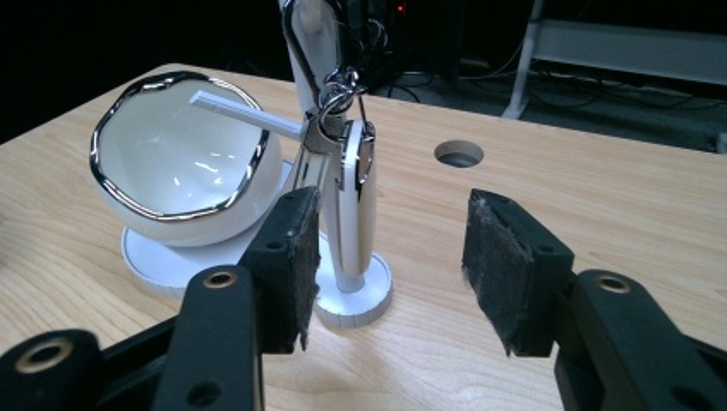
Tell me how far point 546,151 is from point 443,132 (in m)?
0.107

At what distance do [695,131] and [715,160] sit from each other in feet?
5.079

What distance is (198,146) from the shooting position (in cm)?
32.3

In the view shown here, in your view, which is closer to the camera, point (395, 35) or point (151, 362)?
point (151, 362)

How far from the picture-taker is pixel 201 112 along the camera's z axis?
30.1 cm

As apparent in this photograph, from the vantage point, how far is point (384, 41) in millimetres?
1829

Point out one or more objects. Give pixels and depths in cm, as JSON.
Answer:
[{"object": "chrome-rimmed bowl", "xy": [184, 154], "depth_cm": 31.8}, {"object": "metal hook", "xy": [343, 84], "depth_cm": 14.4}]

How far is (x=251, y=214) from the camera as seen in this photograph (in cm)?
27.7

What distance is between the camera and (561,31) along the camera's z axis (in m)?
1.377

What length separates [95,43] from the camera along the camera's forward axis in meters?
1.108

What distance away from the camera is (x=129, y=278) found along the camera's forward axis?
301 mm

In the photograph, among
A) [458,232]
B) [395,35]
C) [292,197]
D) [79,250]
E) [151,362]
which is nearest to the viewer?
[151,362]

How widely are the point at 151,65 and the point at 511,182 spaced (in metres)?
1.354

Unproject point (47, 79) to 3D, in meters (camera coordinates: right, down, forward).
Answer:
(-0.877, -0.349, 1.028)

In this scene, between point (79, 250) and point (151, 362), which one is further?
point (79, 250)

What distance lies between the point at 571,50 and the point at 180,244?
158.7 centimetres

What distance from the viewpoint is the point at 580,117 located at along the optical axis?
1624mm

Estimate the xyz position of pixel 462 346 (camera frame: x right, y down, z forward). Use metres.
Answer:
(0.063, 0.090, 0.236)
